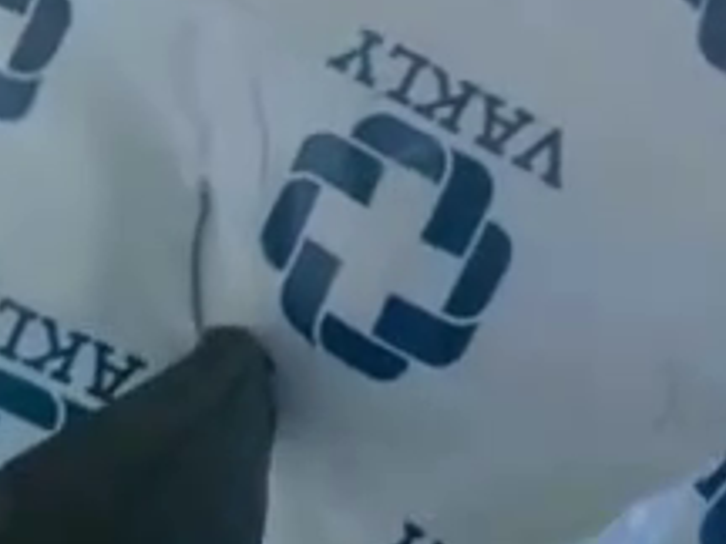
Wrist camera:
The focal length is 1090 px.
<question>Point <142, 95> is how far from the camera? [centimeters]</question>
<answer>Maybe 9.9 cm.</answer>
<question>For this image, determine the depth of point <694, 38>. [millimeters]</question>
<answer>Roughly 94 mm.</answer>
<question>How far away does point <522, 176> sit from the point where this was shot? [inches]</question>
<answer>It's 3.8 in away.</answer>
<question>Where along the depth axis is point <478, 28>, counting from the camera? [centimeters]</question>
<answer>Maybe 9.6 cm.</answer>
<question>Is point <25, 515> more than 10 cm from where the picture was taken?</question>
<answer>No.</answer>
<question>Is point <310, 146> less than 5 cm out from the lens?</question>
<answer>No.</answer>
